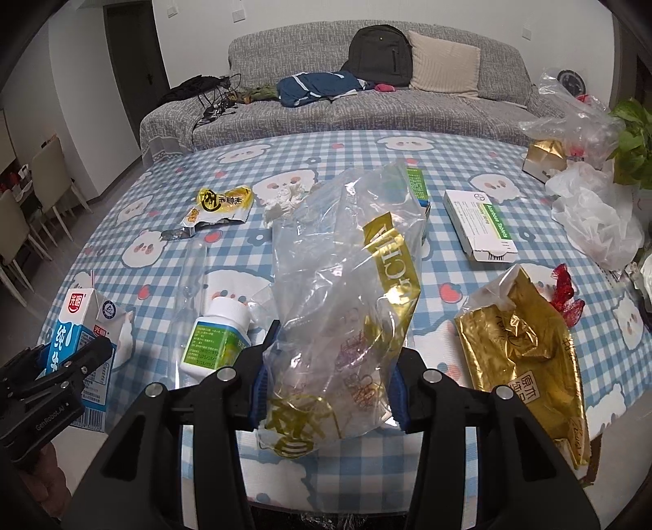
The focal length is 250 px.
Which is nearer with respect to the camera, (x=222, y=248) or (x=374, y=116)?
(x=222, y=248)

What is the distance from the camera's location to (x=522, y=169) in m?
0.375

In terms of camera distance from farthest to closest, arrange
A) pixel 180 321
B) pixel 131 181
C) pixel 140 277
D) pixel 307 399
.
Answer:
pixel 131 181, pixel 140 277, pixel 180 321, pixel 307 399

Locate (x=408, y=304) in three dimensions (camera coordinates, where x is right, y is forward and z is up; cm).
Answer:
(2.9, 9.3, -1.5)

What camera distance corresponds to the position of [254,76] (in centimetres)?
112.7

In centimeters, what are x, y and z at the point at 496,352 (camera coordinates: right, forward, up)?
(12.6, 15.5, -6.7)

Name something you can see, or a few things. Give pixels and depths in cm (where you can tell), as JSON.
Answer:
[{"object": "clear plastic sleeve", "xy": [191, 277]}, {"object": "white tablet box", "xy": [480, 224], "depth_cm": 24.3}, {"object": "gold foil bag", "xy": [525, 359], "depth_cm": 13.9}, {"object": "grey sofa", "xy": [326, 106], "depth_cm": 88.7}, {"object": "red wrapper", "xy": [567, 293]}]

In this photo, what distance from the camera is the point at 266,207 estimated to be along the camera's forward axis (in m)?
0.268

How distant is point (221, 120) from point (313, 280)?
44.65 inches

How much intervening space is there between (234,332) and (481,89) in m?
1.694

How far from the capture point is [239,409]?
0.204ft

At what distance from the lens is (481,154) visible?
1.350ft

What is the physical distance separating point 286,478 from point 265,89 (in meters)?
1.483

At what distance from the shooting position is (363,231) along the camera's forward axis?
0.317 ft

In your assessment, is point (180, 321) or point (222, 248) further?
point (222, 248)

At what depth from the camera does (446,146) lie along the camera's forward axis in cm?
42.9

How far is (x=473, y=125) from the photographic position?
780 mm

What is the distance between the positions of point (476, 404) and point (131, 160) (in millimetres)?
3306
